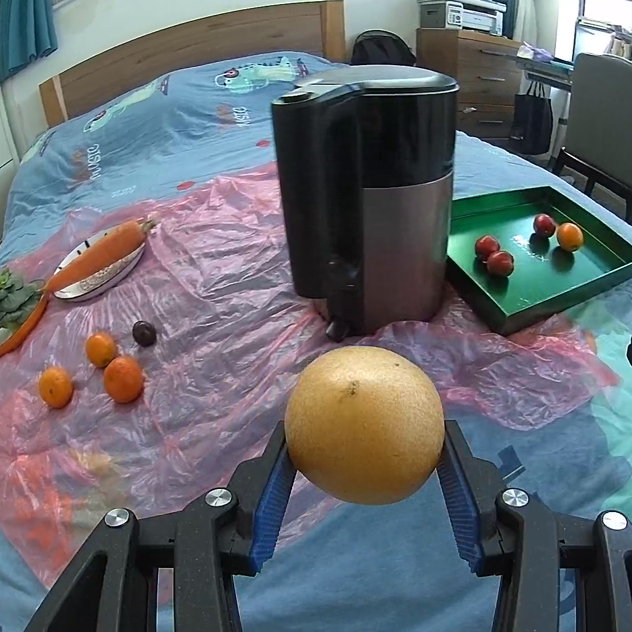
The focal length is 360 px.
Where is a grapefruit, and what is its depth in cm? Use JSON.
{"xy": [363, 424], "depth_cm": 9.1}
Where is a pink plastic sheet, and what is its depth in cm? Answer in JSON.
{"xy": [224, 365], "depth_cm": 31.5}
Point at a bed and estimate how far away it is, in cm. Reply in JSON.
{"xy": [324, 612], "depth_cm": 18.0}
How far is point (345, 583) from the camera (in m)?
0.194
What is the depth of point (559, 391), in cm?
27.6
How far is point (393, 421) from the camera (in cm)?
9.2
